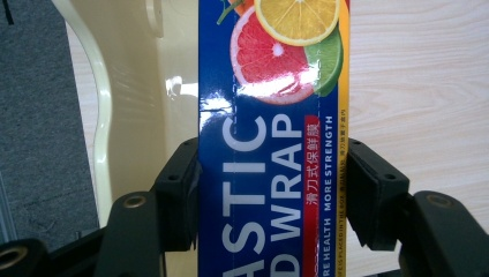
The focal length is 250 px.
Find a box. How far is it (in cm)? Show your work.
Position in the image: (273, 54)
Endpoints: (200, 138), (346, 138)
Apparent size = 346 - 200 = 146 px
Physical size ≈ 5.1 cm
Distance from the camera = focal length * physical size / apparent size = 250 * 5.1 / 146 = 8.7 cm
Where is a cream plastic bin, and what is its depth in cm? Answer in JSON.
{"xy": [136, 34], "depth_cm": 25.6}
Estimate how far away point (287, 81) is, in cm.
8.6
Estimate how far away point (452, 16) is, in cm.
36.1
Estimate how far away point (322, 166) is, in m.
0.086
